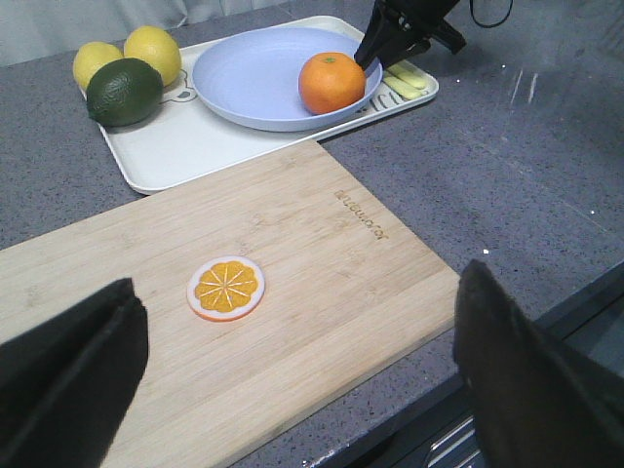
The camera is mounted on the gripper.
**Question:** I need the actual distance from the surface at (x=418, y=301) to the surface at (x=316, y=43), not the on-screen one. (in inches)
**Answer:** 16.3

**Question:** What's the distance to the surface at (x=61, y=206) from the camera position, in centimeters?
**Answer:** 44.2

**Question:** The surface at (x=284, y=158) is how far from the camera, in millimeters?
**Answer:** 472

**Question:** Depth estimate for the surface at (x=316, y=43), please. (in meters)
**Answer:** 0.639

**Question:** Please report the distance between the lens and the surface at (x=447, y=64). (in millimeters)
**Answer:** 627

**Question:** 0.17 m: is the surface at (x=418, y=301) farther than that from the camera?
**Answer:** yes

